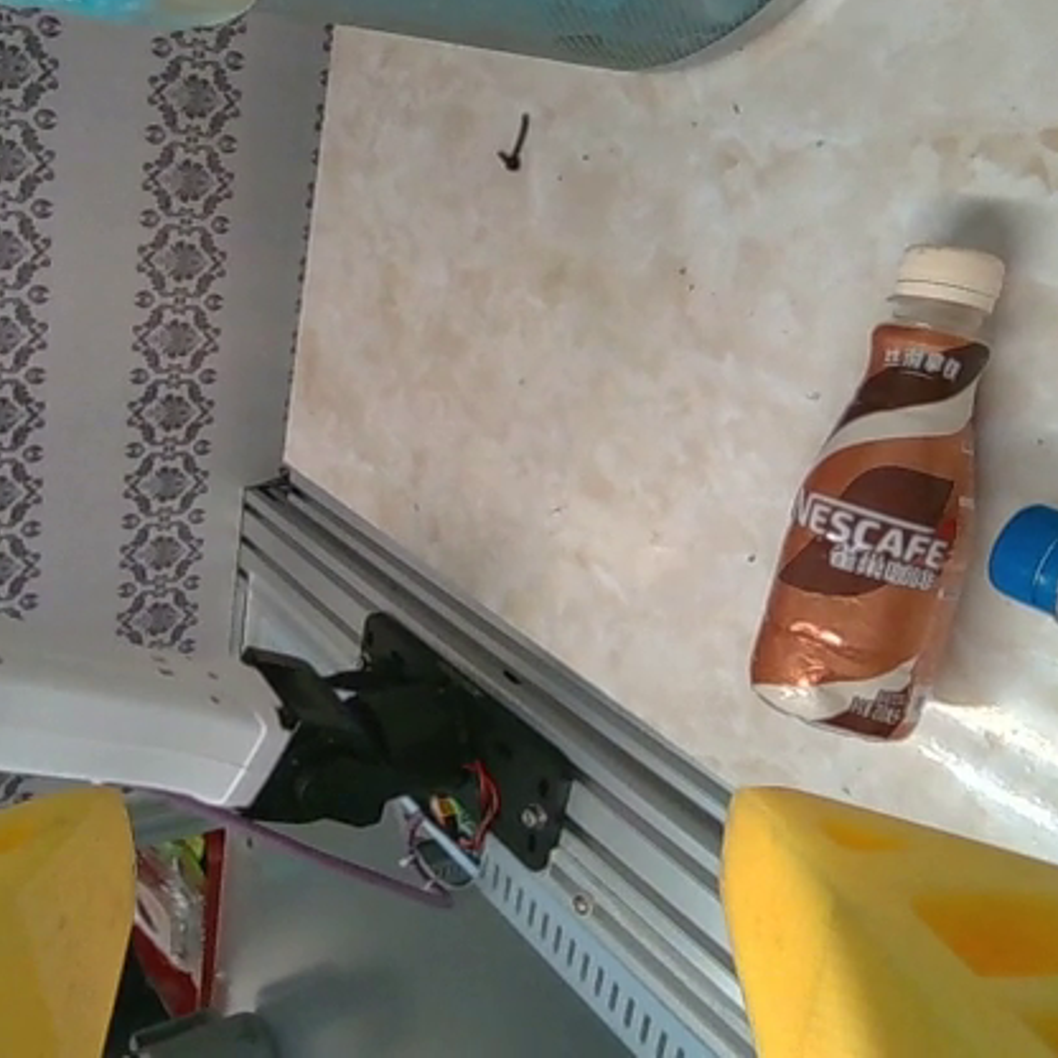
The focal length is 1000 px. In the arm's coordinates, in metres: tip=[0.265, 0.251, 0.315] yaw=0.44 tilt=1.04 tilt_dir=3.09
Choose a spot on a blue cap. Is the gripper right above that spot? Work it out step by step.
Blue cap: at (1044, 560)
Going straight down, the gripper lands: right of the picture
Error right in the picture ≈ -0.063 m
Error up in the picture ≈ -0.001 m
Picture right, in the arm's axes = (cos(yaw), sin(yaw)) = (cos(0.44), sin(0.44)) = (0.905, 0.426)
Picture up, in the arm's axes = (-sin(yaw), cos(yaw)) = (-0.426, 0.905)
Move = error right × picture right + error up × picture up = -0.063 × (0.905, 0.426) + (-0.001) × (-0.426, 0.905) = (-0.057, -0.028) m
Target = tip + move = (0.265, 0.251) + (-0.057, -0.028) = (0.208, 0.223) m
Distance to move = √((-0.057)² + (-0.028)²) = 0.064 m
Lined up (within 0.02 m)? 0.064 ≥ 0.02, so no
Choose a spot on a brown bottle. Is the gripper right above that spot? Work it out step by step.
Brown bottle: at (878, 555)
Going straight down, the gripper lands: right of the picture
Error right in the picture ≈ -0.109 m
Error up in the picture ≈ -0.003 m
Picture right, in the arm's axes = (cos(yaw), sin(yaw)) = (cos(0.44), sin(0.44)) = (0.905, 0.426)
Picture up, in the arm's axes = (-sin(yaw), cos(yaw)) = (-0.426, 0.905)
Move = error right × picture right + error up × picture up = -0.109 × (0.905, 0.426) + (-0.003) × (-0.426, 0.905) = (-0.097, -0.049) m
Target = tip + move = (0.265, 0.251) + (-0.097, -0.049) = (0.168, 0.202) m
Distance to move = √((-0.097)² + (-0.049)²) = 0.109 m
Lined up (within 0.02 m)? 0.109 ≥ 0.02, so no
